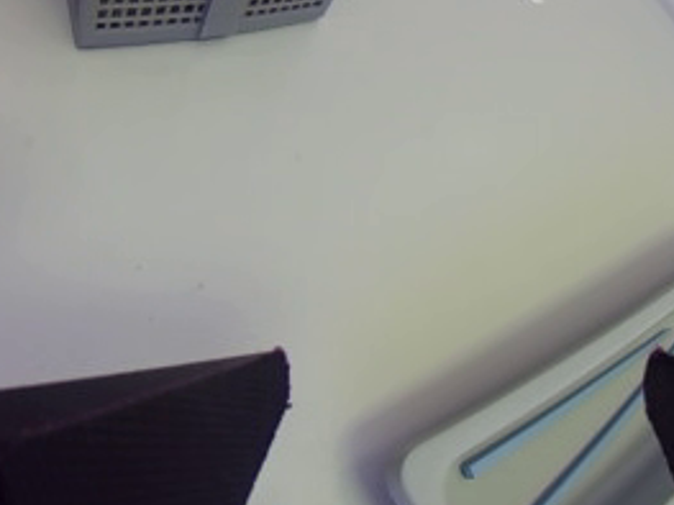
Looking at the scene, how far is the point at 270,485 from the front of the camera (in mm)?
205

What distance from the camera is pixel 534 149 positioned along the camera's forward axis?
34.3cm

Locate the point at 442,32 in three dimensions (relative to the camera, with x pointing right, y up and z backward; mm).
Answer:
(65, 145, -360)

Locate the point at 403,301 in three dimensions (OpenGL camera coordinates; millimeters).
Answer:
(30, -22, -261)

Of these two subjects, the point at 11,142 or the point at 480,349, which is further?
the point at 480,349

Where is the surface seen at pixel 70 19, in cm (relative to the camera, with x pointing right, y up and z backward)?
(-14.0, 11.1, -25.5)

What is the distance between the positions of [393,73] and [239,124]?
104 mm

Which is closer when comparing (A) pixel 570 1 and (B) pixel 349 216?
(B) pixel 349 216

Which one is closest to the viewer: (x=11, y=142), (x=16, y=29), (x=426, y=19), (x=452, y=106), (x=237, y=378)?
(x=237, y=378)

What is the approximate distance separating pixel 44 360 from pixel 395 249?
6.40 inches

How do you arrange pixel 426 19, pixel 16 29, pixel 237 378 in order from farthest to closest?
1. pixel 426 19
2. pixel 16 29
3. pixel 237 378

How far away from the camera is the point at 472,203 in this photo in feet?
0.99

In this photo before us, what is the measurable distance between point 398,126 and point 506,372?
5.52 inches

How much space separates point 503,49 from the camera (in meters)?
0.38

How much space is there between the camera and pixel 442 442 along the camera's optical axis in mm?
200

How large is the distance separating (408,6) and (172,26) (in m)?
0.17

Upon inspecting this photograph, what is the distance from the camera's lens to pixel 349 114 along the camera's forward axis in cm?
29.7

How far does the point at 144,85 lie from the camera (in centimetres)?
25.7

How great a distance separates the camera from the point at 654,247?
35.0 cm

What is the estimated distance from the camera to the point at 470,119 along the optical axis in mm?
332

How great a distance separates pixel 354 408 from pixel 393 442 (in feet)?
0.07

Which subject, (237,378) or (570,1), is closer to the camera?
(237,378)

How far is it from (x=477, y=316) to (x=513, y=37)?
231mm
